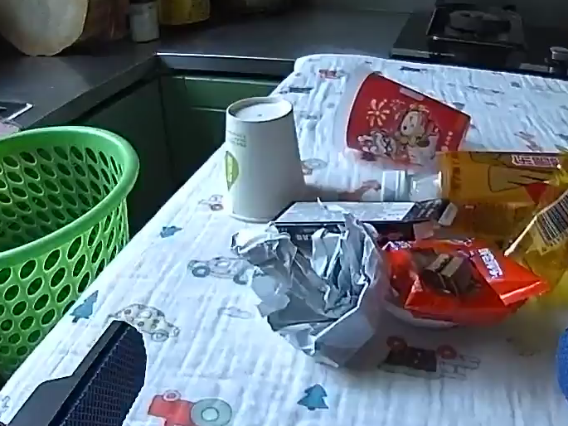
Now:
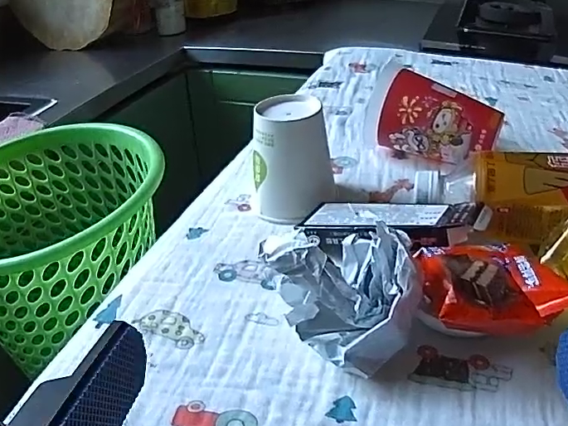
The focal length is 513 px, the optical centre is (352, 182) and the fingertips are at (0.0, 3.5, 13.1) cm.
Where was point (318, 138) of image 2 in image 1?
[289, 140]
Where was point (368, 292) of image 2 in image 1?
[337, 282]
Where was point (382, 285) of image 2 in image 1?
[350, 276]
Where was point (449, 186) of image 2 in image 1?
[416, 185]
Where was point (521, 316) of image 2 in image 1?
[485, 305]
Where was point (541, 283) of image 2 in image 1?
[504, 274]
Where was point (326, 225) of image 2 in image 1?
[296, 222]
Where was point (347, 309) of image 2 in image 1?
[317, 299]
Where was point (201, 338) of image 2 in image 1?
[176, 331]
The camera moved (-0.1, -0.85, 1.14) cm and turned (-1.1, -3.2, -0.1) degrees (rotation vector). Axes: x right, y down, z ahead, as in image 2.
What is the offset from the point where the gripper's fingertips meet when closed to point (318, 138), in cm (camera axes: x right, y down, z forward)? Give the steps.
In image 1: (289, 140)
Lens distortion: small
Without the rotation = (289, 140) rotated by (1.1, 3.2, 0.1) degrees = (318, 130)
Parallax in y = 130 − 138 = -8 px, too small to triangulate
Depth by eye ≈ 38.4 cm
Right of the camera = (x − centre x) × depth ÷ focal length = (318 − 352) × 38.4 ÷ 513 = -2.5 cm
Down from the camera = (y − centre y) × depth ÷ focal length = (138 − 182) × 38.4 ÷ 513 = -3.3 cm
Offset = (right, down, depth) − fingertips = (-2.5, -3.3, 38.4) − (0.0, 3.5, 13.1) = (-2.5, -6.8, 25.3) cm
If I closed now, would that point be between the fingertips? no
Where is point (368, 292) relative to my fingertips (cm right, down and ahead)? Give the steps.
In image 1: (337, 282)
Lens distortion: small
Without the rotation = (337, 282) rotated by (1.1, 3.2, 0.1) degrees = (365, 272)
Parallax in y = 272 − 292 = -20 px
Pixels from centre = 272 − 182 = 90 px
Depth = (focal length × move down − pixels from centre × move ahead) ÷ parallax = (513 × (-0.85) − 90 × 1.14) ÷ (-20) = (-436.05 − 102.6) ÷ (-20) = -538.65 ÷ (-20) = 26.9 cm
Right of the camera = (x − centre x) × depth ÷ focal length = (368 − 352) × 26.9 ÷ 513 = 0.8 cm
Down from the camera = (y − centre y) × depth ÷ focal length = (292 − 182) × 26.9 ÷ 513 = 5.8 cm
Offset = (right, down, depth) − fingertips = (0.8, 5.8, 26.9) − (0.0, 3.5, 13.1) = (0.8, 2.3, 13.8) cm
If I closed now, would that point be between the fingertips? no
